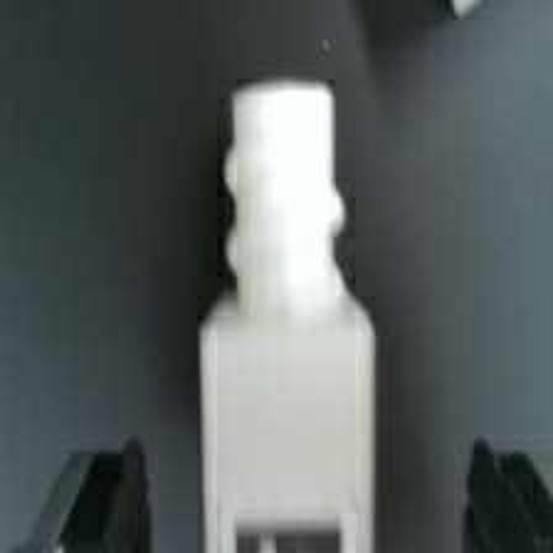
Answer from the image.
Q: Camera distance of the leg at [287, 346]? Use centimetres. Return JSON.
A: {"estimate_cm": 6.9}
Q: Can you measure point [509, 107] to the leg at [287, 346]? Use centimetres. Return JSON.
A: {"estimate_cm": 6.5}
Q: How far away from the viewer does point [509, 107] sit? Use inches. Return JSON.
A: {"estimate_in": 3.6}
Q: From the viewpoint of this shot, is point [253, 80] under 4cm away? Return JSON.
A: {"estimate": false}
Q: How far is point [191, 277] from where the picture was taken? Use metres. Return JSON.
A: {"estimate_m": 0.096}
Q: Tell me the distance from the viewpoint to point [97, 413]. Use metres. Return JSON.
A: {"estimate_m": 0.098}
